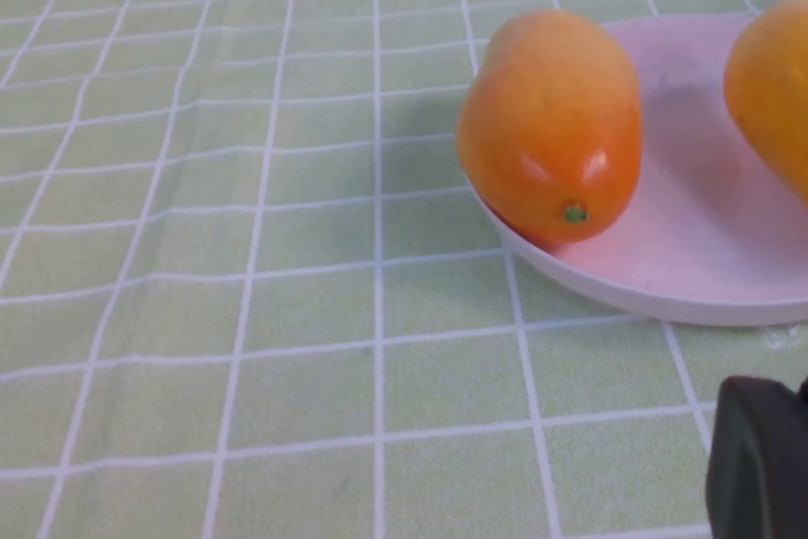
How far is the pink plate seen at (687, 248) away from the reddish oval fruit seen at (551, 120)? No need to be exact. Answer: 7 centimeters
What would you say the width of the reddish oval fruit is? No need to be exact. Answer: 7 centimeters
